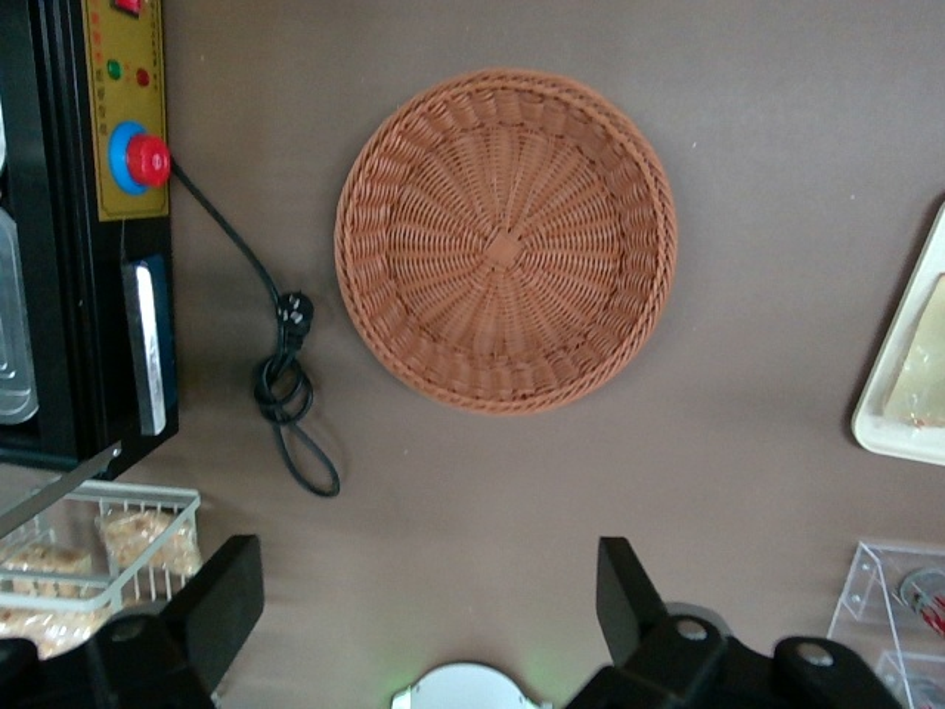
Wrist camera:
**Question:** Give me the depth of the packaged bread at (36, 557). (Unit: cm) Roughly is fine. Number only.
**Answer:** 56

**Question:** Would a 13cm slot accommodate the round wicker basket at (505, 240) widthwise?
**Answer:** No

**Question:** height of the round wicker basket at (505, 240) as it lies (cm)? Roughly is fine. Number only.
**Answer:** 6

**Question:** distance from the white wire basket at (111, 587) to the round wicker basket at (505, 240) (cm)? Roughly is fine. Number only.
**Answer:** 46

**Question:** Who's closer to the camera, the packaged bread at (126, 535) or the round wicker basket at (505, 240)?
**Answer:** round wicker basket

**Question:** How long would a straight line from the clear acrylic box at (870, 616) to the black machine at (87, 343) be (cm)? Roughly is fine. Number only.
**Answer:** 83

